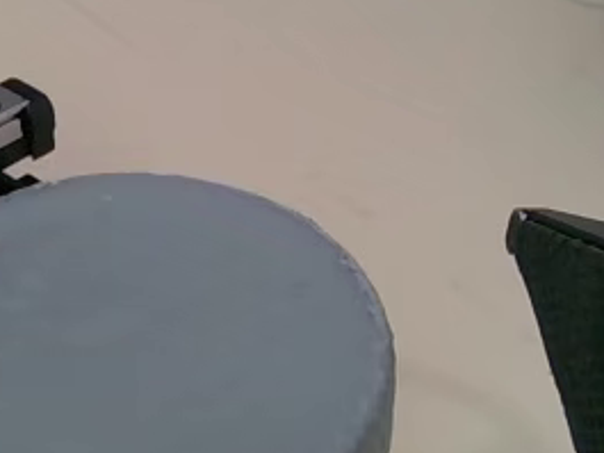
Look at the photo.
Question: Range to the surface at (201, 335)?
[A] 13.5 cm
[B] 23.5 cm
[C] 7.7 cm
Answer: C

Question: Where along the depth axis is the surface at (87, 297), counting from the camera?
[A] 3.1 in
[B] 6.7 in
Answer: A

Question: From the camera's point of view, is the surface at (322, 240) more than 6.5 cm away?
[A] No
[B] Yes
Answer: B

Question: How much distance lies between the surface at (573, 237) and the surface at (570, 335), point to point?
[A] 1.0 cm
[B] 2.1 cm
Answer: A

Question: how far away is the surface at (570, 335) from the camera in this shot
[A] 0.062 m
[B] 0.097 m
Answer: B

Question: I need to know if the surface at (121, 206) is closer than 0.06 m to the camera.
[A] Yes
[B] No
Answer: B

